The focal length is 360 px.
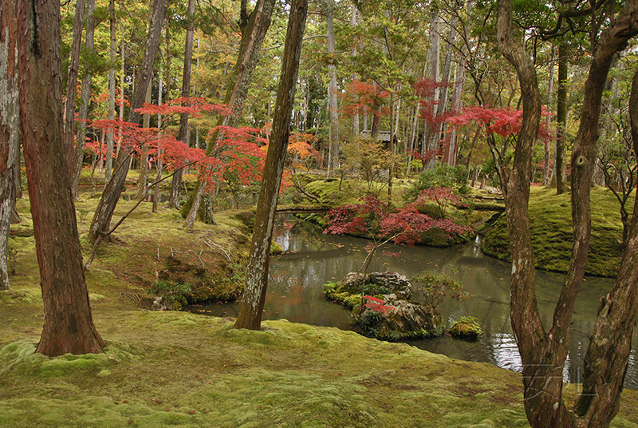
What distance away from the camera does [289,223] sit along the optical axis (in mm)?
20297

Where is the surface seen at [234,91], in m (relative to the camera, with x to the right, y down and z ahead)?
(-2.32, -3.37, 10.05)

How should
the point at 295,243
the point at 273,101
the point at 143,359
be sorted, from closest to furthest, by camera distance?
the point at 143,359
the point at 295,243
the point at 273,101

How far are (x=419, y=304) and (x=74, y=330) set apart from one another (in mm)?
6323

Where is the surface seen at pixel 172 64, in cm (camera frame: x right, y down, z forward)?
(-1020, -1042, 2542)

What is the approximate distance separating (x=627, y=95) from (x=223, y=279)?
941 cm

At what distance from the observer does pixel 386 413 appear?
2.93 meters

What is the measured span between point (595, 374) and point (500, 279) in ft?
31.7

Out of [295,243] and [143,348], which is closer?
[143,348]

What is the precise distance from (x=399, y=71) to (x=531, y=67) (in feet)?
39.6

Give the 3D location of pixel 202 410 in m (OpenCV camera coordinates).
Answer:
(-0.87, 1.47, 2.74)

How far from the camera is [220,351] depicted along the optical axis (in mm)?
4254

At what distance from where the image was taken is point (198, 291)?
8305mm

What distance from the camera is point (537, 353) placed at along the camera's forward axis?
2.55m

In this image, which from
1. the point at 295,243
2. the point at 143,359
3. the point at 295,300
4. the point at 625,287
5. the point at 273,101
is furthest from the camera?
the point at 273,101

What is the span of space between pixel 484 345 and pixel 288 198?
479 inches

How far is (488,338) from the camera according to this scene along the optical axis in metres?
7.15

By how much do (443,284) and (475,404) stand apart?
5.13 m

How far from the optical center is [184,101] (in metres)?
7.62

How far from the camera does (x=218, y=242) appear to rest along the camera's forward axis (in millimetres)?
10195

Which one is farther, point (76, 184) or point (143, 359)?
point (76, 184)

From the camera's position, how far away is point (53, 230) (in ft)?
10.2

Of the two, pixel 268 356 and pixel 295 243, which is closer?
pixel 268 356
